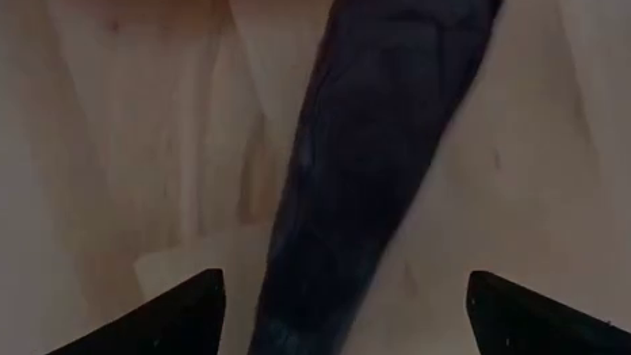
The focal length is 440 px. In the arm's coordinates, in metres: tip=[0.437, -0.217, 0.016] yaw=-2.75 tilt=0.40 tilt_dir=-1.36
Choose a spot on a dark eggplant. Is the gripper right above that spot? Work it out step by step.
Dark eggplant: at (352, 174)
Where the gripper would land: (345, 287)
Gap right in the image ≈ 0.002 m
Gap up in the image ≈ 0.033 m
Image right, in the arm's axes = (cos(yaw), sin(yaw)) = (cos(-2.75), sin(-2.75)) = (-0.924, -0.382)
Image up, in the arm's axes = (-sin(yaw), cos(yaw)) = (0.382, -0.924)
Move = gap right · image right + gap up · image up = 0.002 · (-0.924, -0.382) + 0.033 · (0.382, -0.924) = (0.011, -0.031) m
New position = tip + move = (0.437, -0.217) + (0.011, -0.031) = (0.448, -0.248) m
Length of the move = √(0.011² + (-0.031)²) = 0.033 m
Lined up (within 0.02 m)? 0.033 ≥ 0.02, so no
